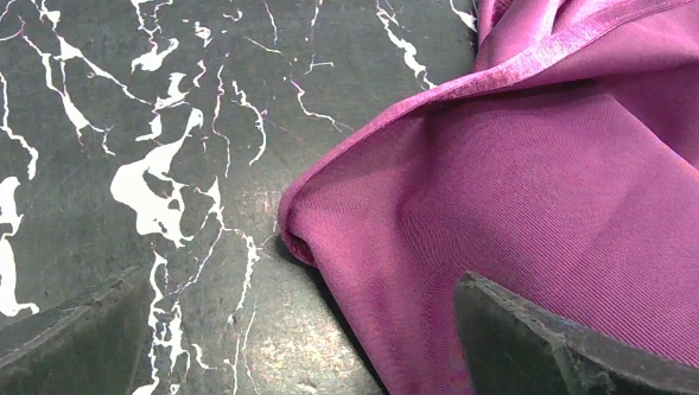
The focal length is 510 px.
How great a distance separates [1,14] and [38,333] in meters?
0.183

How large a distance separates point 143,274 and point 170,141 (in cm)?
5.5

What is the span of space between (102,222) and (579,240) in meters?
0.155

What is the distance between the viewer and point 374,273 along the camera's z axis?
6.87 inches

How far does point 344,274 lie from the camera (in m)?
0.173

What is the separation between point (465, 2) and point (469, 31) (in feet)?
0.058

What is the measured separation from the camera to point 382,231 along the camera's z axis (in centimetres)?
17.8

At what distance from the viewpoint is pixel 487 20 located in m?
0.248

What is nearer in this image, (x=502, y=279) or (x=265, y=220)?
(x=502, y=279)

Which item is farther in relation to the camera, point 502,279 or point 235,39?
point 235,39

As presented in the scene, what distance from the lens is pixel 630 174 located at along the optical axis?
0.459 feet

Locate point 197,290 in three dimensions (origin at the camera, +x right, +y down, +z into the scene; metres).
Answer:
(-0.054, 0.033, 0.178)

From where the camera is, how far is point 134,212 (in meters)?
0.185

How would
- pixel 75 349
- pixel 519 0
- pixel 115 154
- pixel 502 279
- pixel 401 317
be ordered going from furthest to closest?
pixel 519 0 → pixel 115 154 → pixel 401 317 → pixel 502 279 → pixel 75 349

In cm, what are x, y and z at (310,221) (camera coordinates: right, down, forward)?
(-1.4, 0.8, 17.5)

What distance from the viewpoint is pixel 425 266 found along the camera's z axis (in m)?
0.167

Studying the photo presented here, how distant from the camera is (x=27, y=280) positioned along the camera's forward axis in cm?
16.7
